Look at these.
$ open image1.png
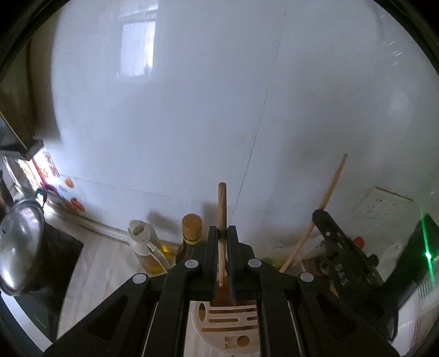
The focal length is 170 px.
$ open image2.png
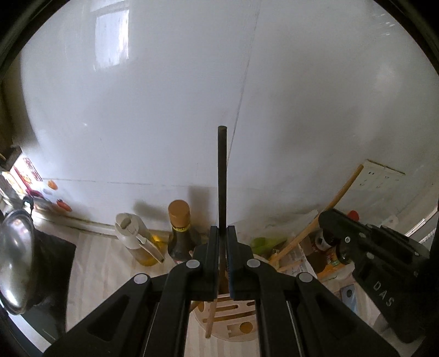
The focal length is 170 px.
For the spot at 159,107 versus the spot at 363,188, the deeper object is the spot at 363,188.
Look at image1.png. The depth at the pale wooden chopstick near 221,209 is 12.5 centimetres.
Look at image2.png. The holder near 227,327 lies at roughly 16.2 centimetres from the camera.
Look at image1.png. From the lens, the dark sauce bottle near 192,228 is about 23.6 centimetres away.
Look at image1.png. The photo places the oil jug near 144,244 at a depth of 26.9 centimetres.
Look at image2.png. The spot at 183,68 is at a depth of 12.5 centimetres.
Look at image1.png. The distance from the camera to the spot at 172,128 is 18.6 centimetres.
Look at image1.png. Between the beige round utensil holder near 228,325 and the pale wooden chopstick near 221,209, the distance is 17.4 centimetres.
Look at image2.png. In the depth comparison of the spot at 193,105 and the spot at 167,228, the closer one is the spot at 193,105.
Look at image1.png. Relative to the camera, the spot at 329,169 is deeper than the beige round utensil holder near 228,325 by 3.3 centimetres.
